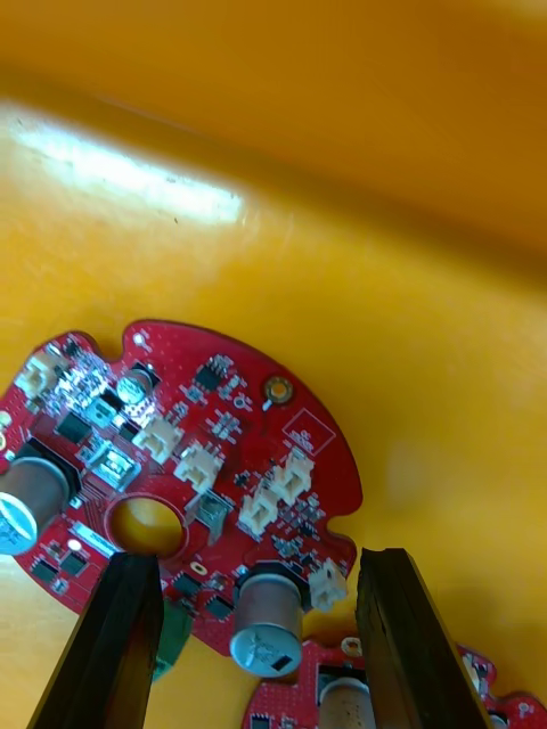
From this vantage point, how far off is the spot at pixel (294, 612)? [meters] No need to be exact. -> That's 0.11 m.
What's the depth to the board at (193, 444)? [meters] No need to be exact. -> The camera is 0.10 m from the board at (193, 444).
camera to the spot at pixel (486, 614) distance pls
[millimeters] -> It's about 123 mm away.
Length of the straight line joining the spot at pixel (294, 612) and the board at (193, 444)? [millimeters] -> roughly 48 mm
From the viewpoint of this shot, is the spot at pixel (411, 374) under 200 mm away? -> yes
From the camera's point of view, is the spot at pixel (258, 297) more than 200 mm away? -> no
